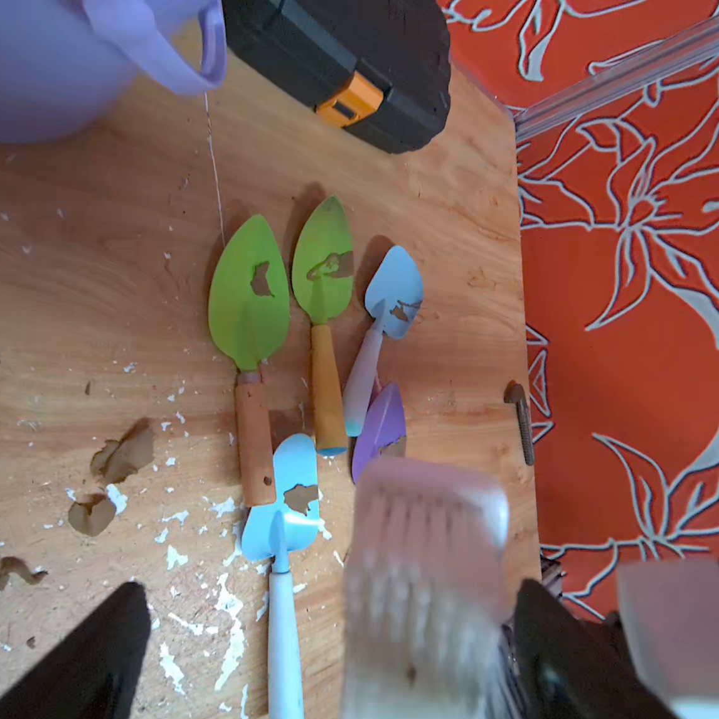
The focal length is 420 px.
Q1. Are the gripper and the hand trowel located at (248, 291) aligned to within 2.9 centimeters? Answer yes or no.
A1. no

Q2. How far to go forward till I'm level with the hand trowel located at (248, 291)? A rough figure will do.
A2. 25 centimeters

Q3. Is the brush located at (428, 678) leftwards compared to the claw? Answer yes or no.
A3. no

